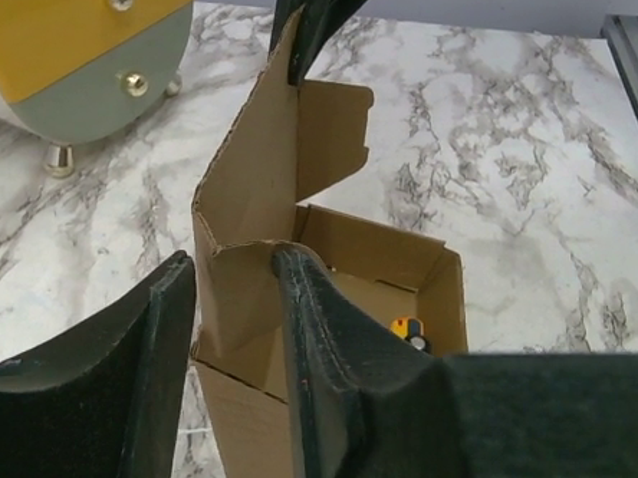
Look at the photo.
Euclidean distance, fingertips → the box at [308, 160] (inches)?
The fingertips are 7.3in from the box at [308, 160].
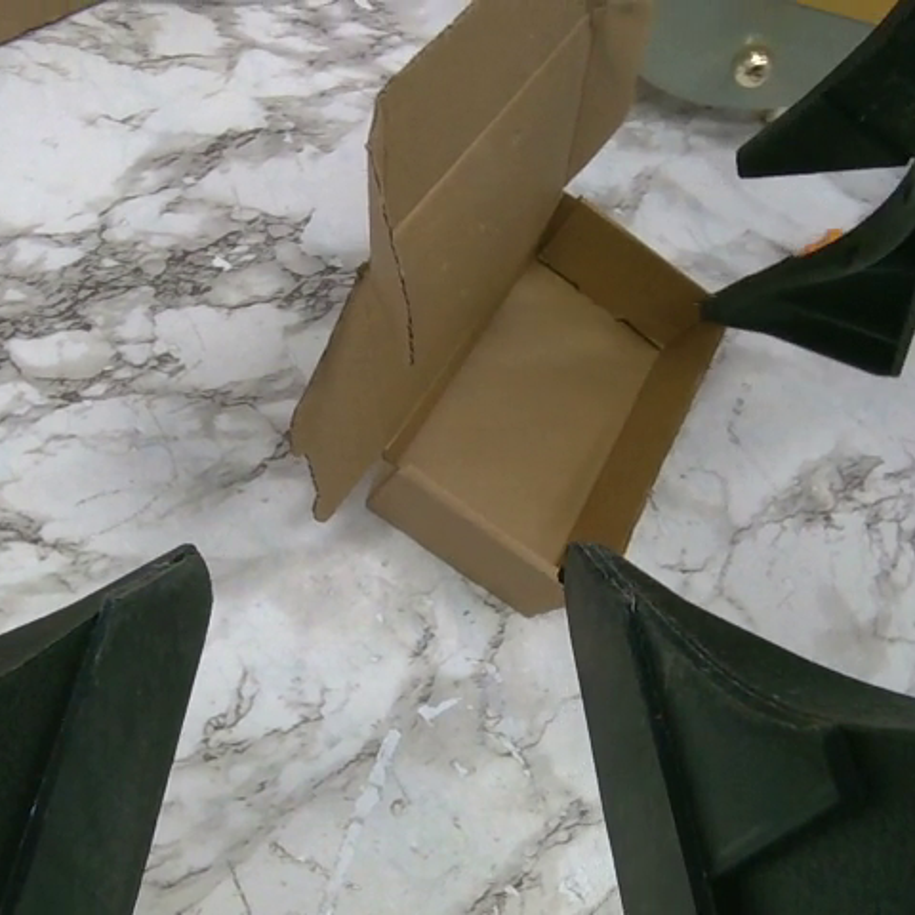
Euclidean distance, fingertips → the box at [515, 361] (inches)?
The fingertips are 9.9in from the box at [515, 361].
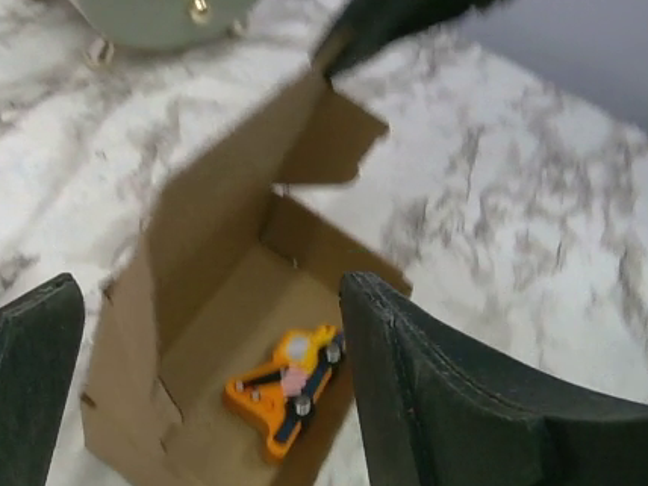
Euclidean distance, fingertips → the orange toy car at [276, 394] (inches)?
The fingertips are 7.6in from the orange toy car at [276, 394].
